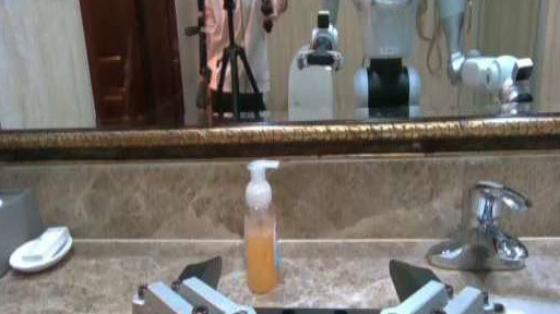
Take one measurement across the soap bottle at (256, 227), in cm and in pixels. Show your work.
Real span ≈ 4.8 cm
Edges: (245, 227), (276, 227)
Span in pixels = 276 - 245 = 31 px
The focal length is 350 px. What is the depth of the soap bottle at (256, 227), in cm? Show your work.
Distance from the camera = focal length · real span / span in pixels = 350 · 4.8 / 31 = 54.2 cm
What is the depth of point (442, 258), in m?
0.559
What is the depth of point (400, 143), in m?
0.596
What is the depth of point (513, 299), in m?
0.511
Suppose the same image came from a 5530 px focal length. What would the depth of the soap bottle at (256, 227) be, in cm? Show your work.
Distance from the camera = focal length · real span / span in pixels = 5530 · 4.8 / 31 = 856.3 cm
